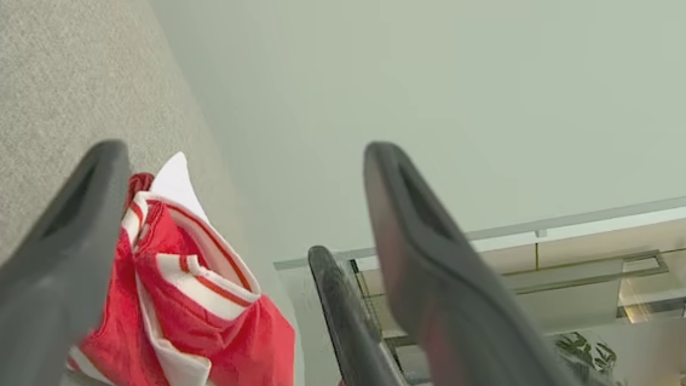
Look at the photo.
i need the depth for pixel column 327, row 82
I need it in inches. Roughly 32.0 in.
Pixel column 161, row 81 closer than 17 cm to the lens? no
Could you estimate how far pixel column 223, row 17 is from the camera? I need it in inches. Close to 29.2 in.
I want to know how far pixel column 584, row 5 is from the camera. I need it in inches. I'd say 29.2 in.
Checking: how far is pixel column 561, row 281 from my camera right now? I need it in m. I'd estimate 3.385 m.
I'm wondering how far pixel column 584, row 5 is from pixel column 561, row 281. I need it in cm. Somewhere around 285.0 cm.
